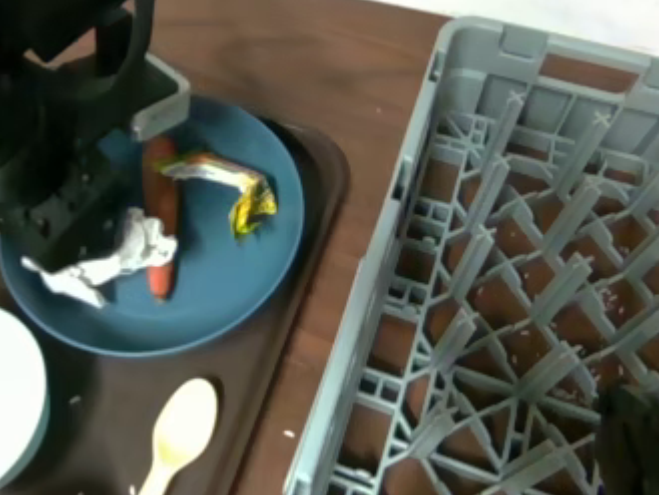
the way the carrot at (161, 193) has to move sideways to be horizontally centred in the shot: right.
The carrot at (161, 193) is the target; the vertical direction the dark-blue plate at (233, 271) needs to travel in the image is up.
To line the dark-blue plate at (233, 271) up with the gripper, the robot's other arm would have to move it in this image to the right.
